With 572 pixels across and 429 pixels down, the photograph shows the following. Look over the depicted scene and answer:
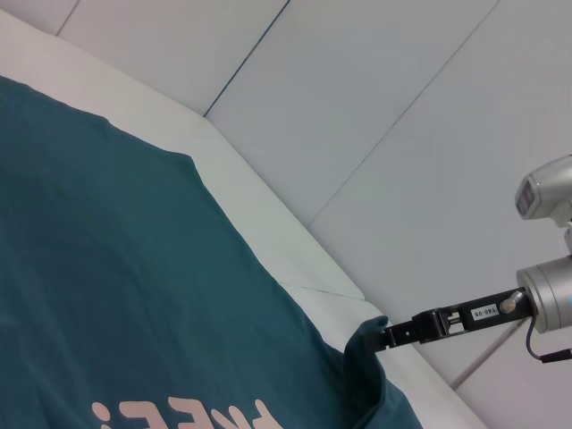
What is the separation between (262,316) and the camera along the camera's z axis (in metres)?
0.573

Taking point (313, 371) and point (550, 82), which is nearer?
point (313, 371)

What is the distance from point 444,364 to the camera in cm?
85.8

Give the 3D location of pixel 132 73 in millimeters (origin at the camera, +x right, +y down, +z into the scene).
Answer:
(-281, -275, 1044)

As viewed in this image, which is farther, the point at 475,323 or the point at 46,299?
the point at 475,323

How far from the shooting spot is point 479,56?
0.878 meters

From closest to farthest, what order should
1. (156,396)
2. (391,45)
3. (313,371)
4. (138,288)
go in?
(156,396) → (138,288) → (313,371) → (391,45)

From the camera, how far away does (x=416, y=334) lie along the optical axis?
50.7 cm

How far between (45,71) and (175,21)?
0.356 meters

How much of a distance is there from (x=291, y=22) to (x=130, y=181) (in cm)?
64.4

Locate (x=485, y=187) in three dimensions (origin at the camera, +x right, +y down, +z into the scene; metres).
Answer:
(0.321, -0.048, 0.856)

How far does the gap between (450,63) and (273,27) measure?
16.19 inches

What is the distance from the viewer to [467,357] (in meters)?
0.842

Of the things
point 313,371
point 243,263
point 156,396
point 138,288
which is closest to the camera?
point 156,396

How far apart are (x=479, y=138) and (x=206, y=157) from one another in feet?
1.485

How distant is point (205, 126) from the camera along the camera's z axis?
114.5cm

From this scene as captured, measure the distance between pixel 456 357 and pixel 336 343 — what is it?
0.288 meters

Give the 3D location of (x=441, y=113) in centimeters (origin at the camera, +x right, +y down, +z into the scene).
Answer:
(26.7, -17.3, 90.9)

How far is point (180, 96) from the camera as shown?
114.4 cm

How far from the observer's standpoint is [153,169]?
709 mm

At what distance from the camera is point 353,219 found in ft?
3.233

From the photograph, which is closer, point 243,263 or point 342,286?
point 243,263

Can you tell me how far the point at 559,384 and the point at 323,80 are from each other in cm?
65.5
